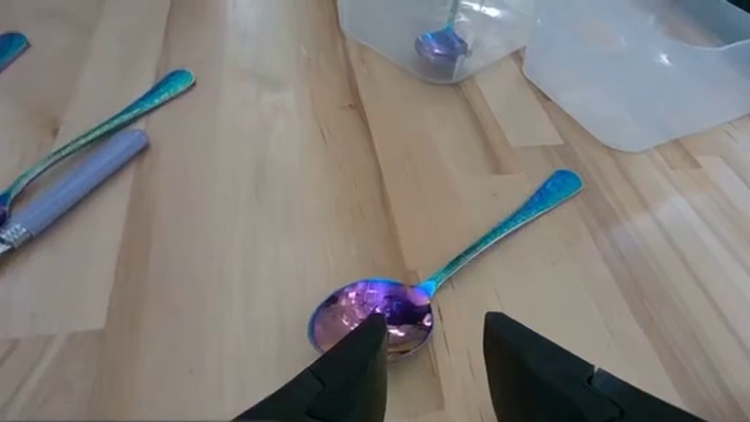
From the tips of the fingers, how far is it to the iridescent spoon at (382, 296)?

About 8.8 cm

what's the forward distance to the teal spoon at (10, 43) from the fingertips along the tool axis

About 24.4 cm

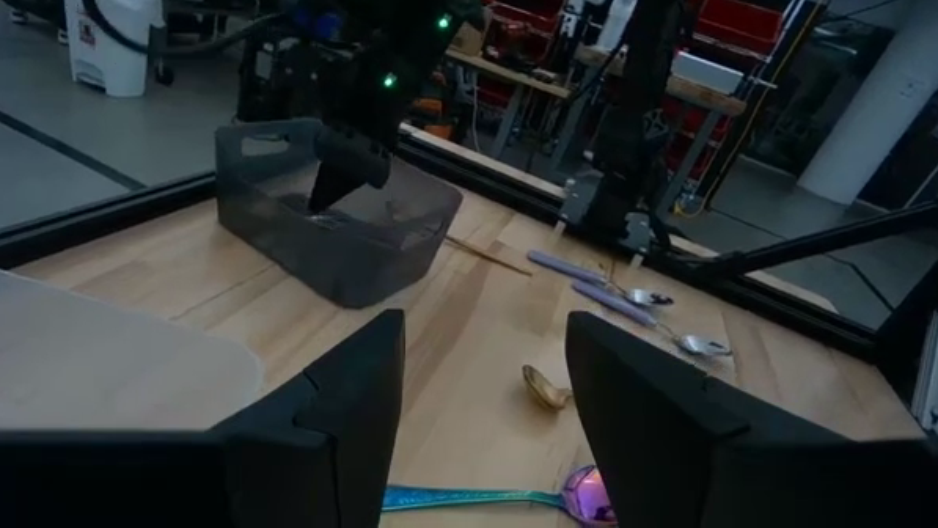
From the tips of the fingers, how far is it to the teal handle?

About 19.6 cm

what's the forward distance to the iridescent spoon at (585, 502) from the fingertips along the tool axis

About 12.8 cm

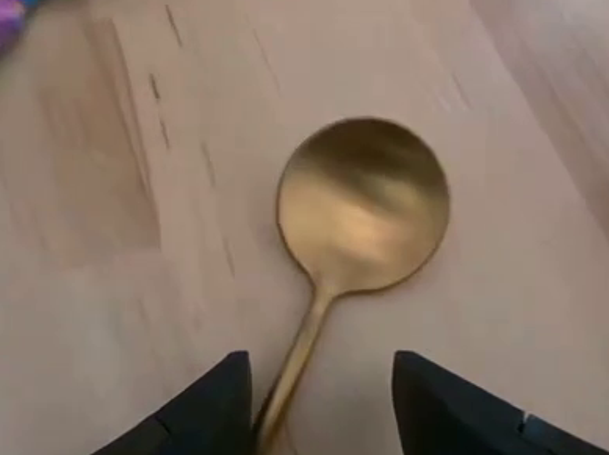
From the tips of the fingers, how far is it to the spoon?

About 5.2 cm

